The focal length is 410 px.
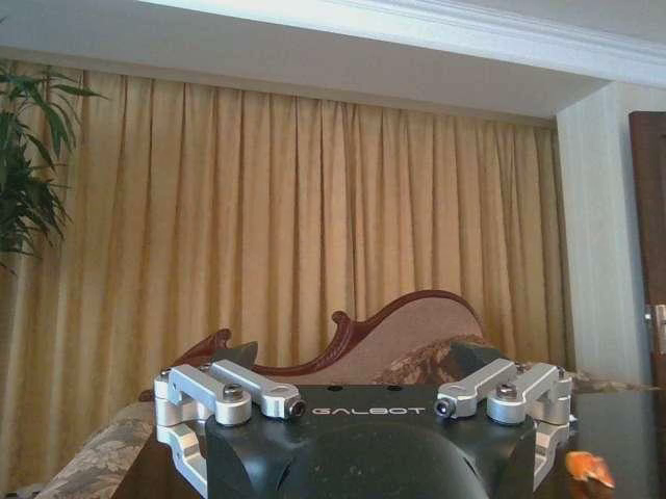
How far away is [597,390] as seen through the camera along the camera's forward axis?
4.708 ft

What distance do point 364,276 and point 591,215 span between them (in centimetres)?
139.1

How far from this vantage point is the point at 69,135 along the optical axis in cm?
221.3

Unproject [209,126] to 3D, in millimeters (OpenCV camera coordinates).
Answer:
(-756, -779, 2478)

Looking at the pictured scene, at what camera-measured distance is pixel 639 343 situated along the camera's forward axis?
2.090m

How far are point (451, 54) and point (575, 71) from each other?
0.749 m

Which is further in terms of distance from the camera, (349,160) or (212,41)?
(349,160)

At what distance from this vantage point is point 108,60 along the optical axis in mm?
2179

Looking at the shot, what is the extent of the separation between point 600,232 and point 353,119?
5.445 feet

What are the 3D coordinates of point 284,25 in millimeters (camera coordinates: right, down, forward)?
(-226, -1037, 1844)

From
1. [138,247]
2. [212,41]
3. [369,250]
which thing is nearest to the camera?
[212,41]

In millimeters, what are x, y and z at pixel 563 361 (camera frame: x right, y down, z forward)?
(1566, 730, 2790)

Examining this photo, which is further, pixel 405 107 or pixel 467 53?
pixel 405 107

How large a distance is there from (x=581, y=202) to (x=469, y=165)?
0.779 metres

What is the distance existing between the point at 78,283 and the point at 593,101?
10.206 ft

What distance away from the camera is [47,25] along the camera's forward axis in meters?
1.869

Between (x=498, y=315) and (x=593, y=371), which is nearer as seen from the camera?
(x=593, y=371)

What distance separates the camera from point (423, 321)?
6.781 feet

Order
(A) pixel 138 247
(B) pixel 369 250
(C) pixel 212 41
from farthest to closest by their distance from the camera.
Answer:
(B) pixel 369 250, (A) pixel 138 247, (C) pixel 212 41

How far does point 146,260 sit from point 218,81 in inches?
44.71

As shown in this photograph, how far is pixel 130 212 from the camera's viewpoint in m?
2.310

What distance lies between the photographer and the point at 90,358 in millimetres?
2189

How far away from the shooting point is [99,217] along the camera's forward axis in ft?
7.414
